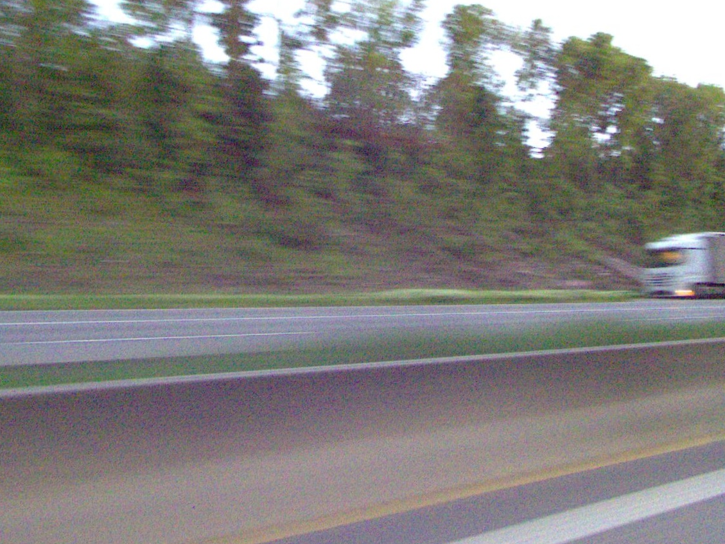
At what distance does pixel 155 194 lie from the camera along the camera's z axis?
1859 inches

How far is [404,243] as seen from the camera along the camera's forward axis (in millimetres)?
50111

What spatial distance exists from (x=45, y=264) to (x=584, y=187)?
64.3 metres

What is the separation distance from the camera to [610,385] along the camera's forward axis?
509 centimetres

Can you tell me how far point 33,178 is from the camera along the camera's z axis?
4133cm

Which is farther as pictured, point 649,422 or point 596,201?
point 596,201

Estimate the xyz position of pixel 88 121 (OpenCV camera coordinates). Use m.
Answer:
(-19.21, -10.14, 44.33)

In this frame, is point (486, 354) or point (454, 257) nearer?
point (486, 354)

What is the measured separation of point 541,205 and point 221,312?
4914 centimetres

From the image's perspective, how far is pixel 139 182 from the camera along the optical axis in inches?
1884

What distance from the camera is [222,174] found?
5285cm

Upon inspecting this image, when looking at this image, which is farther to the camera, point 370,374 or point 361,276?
point 361,276

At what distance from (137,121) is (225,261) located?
18.9 meters

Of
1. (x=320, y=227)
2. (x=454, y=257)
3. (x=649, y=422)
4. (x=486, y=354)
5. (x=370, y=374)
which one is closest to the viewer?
(x=370, y=374)

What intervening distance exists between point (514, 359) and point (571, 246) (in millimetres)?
56890

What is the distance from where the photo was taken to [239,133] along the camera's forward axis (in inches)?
1950

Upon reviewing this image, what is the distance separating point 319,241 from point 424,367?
42.5 metres

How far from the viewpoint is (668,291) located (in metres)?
39.0

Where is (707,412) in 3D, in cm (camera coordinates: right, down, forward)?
(305, 120, 562)

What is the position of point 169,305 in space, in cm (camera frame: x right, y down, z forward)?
(-651, 108, 2131)

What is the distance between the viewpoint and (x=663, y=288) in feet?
129

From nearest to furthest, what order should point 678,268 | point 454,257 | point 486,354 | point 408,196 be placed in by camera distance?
1. point 486,354
2. point 678,268
3. point 454,257
4. point 408,196

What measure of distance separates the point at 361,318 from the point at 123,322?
6641 mm
